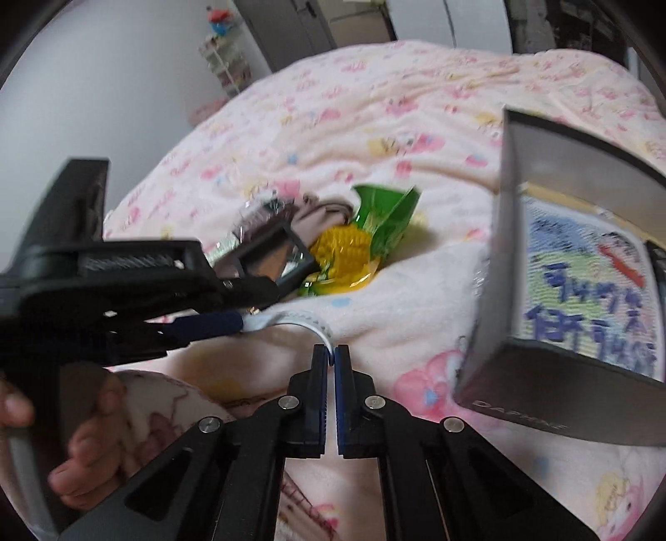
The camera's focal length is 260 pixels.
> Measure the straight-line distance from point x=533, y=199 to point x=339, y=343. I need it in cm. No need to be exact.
about 21 cm
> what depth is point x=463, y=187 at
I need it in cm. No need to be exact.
about 24 cm
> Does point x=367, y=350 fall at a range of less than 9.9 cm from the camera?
nope
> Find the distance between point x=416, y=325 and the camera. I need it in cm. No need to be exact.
about 17 cm
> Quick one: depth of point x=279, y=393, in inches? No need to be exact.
about 7 in
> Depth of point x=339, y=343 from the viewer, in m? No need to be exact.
about 0.18 m
